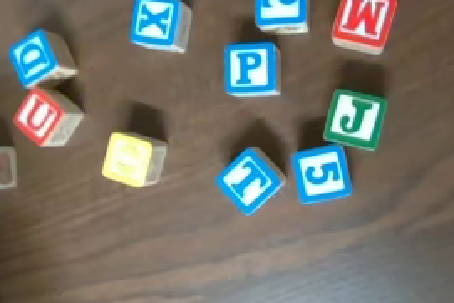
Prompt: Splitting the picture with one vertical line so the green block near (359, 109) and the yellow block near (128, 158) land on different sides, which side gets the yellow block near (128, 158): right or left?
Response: left

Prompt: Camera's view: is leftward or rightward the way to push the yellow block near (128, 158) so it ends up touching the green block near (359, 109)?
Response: rightward

